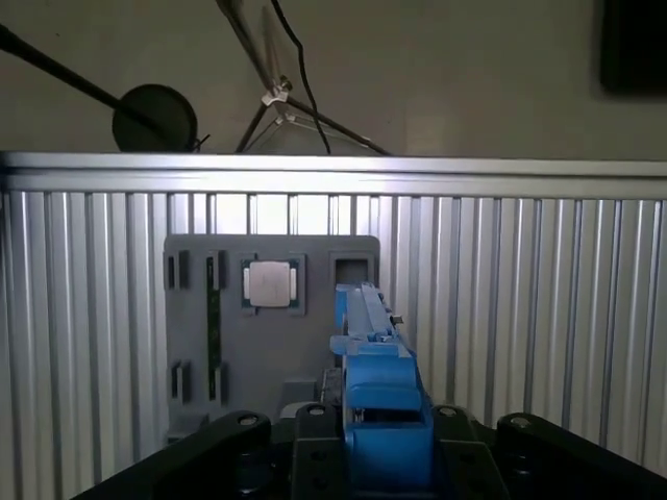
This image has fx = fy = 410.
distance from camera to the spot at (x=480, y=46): 118.5 centimetres.
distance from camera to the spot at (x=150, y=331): 39.9 centimetres.
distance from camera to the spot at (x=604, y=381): 41.7 centimetres.
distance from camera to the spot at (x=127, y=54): 115.7 centimetres.
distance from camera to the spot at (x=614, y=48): 116.1 centimetres.
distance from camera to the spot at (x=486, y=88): 118.9 centimetres.
